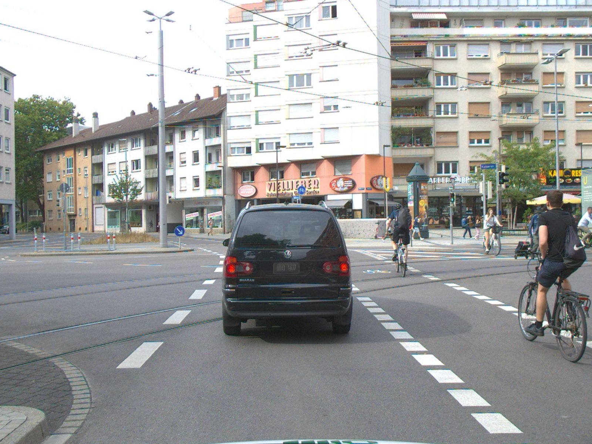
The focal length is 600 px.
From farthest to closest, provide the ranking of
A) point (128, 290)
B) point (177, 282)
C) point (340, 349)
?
1. point (177, 282)
2. point (128, 290)
3. point (340, 349)

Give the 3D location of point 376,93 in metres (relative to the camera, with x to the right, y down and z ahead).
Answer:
(7.33, -11.19, 54.60)

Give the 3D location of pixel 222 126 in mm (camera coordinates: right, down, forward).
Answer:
(-8170, -10123, 66441)

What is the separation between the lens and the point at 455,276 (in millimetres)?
15403

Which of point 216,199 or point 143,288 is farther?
point 216,199

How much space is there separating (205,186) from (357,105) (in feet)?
72.4

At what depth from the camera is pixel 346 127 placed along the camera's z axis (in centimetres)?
5518

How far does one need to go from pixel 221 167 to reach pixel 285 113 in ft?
33.9

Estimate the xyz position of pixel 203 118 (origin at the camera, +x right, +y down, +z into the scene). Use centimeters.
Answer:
(-1037, -1109, 6698)

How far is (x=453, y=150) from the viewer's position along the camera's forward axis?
5892cm

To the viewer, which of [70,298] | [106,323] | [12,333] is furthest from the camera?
[70,298]

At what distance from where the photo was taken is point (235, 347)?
7183 mm

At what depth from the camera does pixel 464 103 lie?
2318 inches

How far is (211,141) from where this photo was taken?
223 ft

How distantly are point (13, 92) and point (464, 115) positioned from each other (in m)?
44.8

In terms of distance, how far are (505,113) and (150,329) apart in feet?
181

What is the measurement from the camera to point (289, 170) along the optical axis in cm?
6131

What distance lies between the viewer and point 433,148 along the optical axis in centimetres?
5810

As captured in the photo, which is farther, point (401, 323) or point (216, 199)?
point (216, 199)

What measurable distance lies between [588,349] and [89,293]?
1049 centimetres

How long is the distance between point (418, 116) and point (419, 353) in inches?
2090

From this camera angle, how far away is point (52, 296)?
42.4 feet

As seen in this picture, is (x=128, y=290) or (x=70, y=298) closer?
(x=70, y=298)
